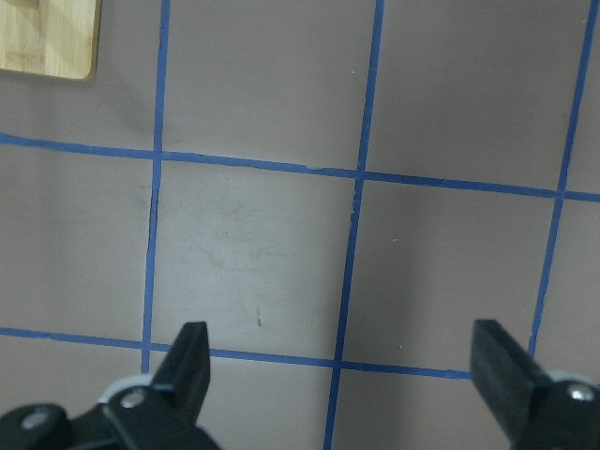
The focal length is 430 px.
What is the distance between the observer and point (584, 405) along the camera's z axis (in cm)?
9.7

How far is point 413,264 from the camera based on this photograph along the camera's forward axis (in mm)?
528

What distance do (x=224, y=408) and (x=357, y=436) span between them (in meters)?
0.170

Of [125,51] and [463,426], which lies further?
[463,426]

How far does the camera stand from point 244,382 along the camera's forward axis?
1.766 ft

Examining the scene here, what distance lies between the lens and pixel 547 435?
0.090 m

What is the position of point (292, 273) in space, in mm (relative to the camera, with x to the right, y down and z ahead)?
(-13, 57, 528)

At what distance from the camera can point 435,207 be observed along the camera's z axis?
52.3cm

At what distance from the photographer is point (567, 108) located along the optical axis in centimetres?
51.5

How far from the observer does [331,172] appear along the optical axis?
51.9 centimetres

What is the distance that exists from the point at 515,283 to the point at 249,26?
0.441m

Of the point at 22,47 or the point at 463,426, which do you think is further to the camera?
the point at 463,426

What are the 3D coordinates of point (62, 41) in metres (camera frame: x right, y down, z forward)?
(-0.275, -0.212, 0.497)

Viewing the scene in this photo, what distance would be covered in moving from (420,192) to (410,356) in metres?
0.202

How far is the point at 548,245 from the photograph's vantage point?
1.730ft

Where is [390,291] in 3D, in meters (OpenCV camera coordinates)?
(0.107, 0.078, 0.530)

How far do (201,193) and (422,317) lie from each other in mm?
308

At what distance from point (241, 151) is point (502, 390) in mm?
438

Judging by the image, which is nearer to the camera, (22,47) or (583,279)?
(22,47)

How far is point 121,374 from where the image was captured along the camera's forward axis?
53.6 centimetres

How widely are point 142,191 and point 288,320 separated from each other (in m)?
0.234
